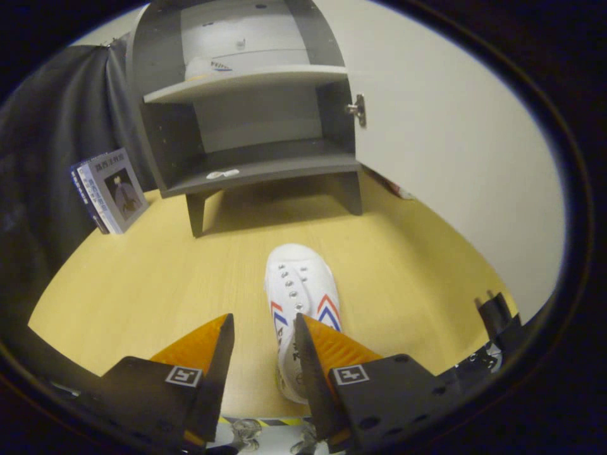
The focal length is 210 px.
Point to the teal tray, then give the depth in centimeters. teal tray not visible
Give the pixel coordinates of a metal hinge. column 357, row 110
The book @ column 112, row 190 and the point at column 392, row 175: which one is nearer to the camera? point at column 392, row 175
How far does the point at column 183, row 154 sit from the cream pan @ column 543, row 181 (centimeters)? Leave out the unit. no cream pan in this image
